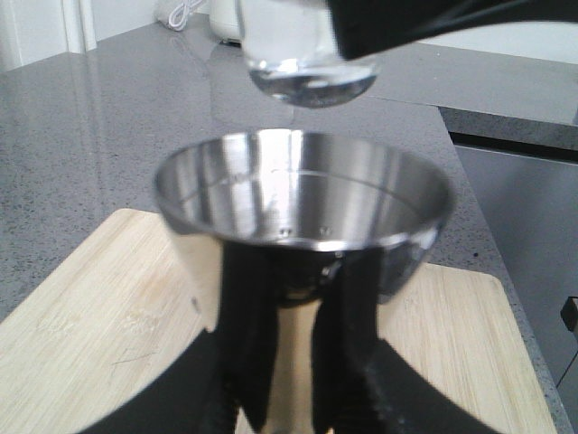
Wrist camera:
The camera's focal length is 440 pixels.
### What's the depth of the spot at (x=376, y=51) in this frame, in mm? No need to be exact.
I'd estimate 110 mm.

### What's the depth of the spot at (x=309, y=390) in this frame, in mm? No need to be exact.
I'd estimate 81 mm.

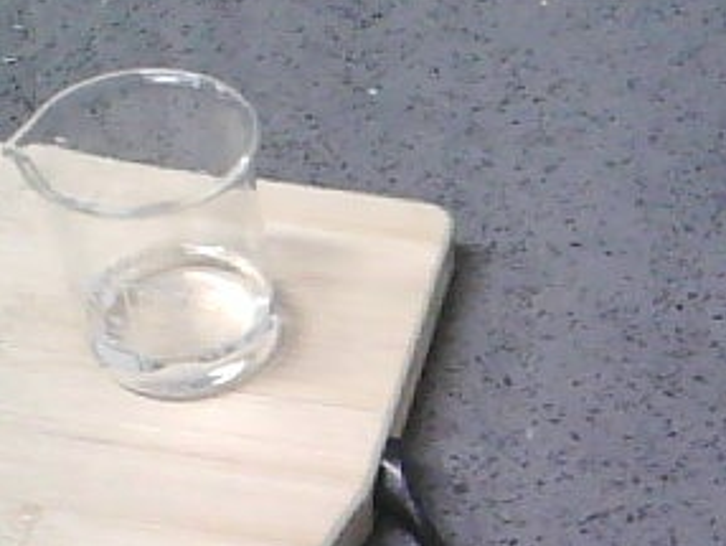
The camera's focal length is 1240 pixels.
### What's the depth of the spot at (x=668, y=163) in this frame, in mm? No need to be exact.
I'd estimate 380 mm.

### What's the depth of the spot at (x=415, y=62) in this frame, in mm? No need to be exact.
I'd estimate 427 mm.

